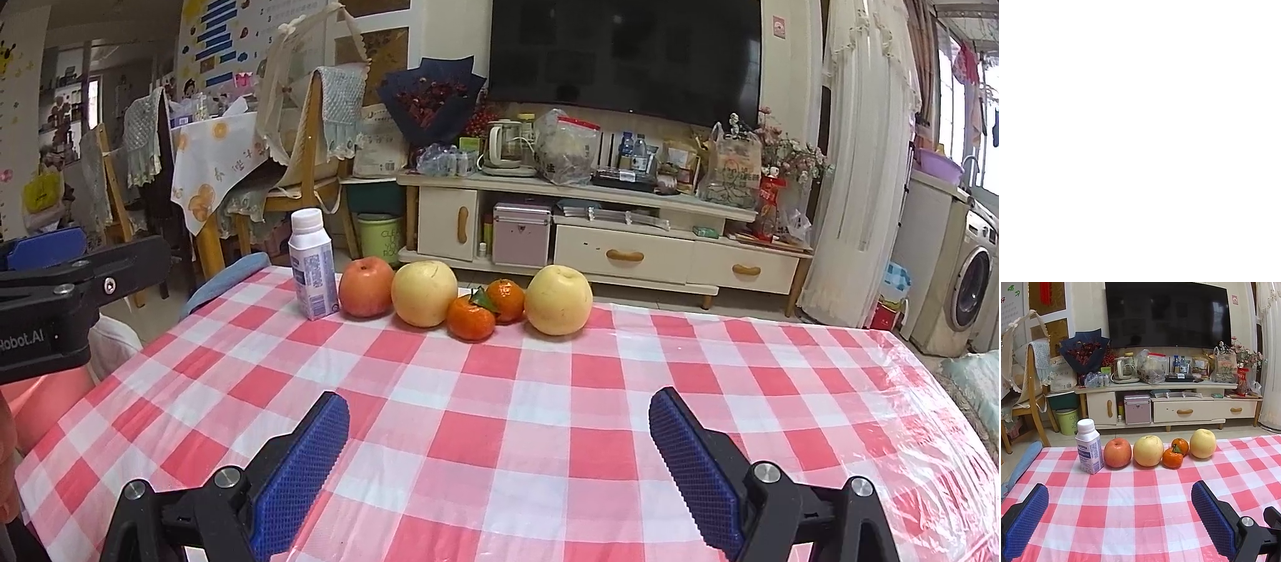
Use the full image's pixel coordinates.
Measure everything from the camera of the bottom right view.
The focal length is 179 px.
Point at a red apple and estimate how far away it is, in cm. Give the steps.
Pixel: (1118, 452)
Edge pixels: (1117, 438), (1117, 468)
Size in the image = 468 - 438 = 30 px
Real size ≈ 8.0 cm
Depth = focal length · real size / size in the image = 179 · 8.0 / 30 = 47.7 cm
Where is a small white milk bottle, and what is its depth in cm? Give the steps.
Pixel: (1089, 447)
Edge pixels: (1084, 418), (1093, 474)
Size in the image = √((1093 - 1084)² + (474 - 418)²) = 57 px
Real size ≈ 14.3 cm
Depth = focal length · real size / size in the image = 179 · 14.3 / 57 = 44.9 cm
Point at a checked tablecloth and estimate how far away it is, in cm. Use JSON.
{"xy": [1122, 523], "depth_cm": 30.6}
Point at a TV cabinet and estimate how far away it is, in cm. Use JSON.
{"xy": [1166, 401], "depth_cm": 143.4}
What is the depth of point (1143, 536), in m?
0.276
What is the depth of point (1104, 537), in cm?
28.0
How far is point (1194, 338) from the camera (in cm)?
141.5
